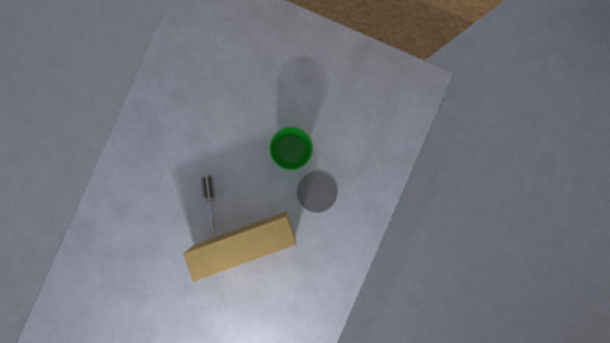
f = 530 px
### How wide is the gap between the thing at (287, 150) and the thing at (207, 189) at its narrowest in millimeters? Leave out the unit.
146

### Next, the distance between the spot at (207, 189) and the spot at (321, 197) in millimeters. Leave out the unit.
250

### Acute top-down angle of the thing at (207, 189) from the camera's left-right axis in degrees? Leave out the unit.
83

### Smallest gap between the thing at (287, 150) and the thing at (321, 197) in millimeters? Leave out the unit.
32

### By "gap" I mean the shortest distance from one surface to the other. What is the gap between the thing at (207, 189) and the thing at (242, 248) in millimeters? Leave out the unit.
13

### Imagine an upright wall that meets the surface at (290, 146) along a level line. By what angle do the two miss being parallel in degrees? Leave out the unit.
90

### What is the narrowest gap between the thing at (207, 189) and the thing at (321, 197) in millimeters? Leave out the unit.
179

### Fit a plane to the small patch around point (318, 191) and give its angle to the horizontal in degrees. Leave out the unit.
0

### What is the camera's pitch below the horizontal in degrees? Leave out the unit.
88

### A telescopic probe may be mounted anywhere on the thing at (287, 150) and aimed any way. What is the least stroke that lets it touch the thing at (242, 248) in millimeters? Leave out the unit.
91

